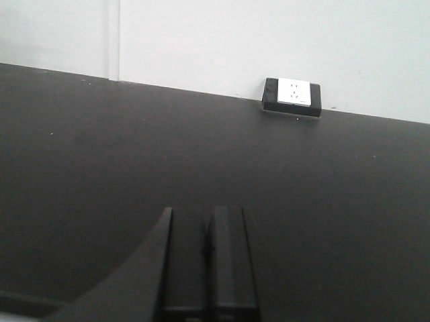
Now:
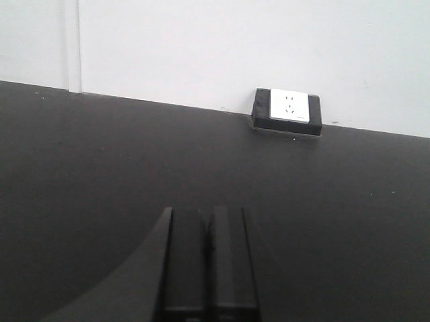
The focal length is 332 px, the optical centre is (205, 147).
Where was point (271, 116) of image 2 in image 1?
[279, 100]
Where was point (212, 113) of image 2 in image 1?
[228, 98]
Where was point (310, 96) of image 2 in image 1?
[311, 84]
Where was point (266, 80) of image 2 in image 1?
[274, 71]
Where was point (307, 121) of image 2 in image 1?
[309, 104]
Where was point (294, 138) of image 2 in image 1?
[298, 118]
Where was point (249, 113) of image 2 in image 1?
[260, 98]
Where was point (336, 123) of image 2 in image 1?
[335, 108]
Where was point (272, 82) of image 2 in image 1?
[279, 72]
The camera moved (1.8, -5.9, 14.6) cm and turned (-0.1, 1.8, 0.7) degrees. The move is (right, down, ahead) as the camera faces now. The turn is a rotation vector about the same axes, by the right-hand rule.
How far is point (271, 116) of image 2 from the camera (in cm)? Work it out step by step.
Match in image 1: (279, 100)
Lens distortion: small
With the camera's turn undone = (279, 100) rotated by (0.1, -1.8, -0.7) degrees = (268, 99)
Parallax in y = 99 − 116 = -17 px
Pixels from centre = 99 − 147 = -48 px
Depth = (focal length × move down − pixels from centre × move ahead) / parallax = (332 × (-5.9) − (-48) × 14.6) / (-17) = (-1958.8 − (-700.8)) / (-17) = -1258 / (-17) = 74.0 cm
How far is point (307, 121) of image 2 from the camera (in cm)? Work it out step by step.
Match in image 1: (309, 104)
Lens distortion: small
With the camera's turn undone = (309, 104) rotated by (0.1, -1.8, -0.7) degrees = (297, 103)
Parallax in y = 103 − 121 = -18 px
Pixels from centre = 103 − 147 = -44 px
Depth = (focal length × move down − pixels from centre × move ahead) / parallax = (332 × (-5.9) − (-44) × 14.6) / (-18) = (-1958.8 − (-642.4)) / (-18) = -1316.4 / (-18) = 73.1 cm
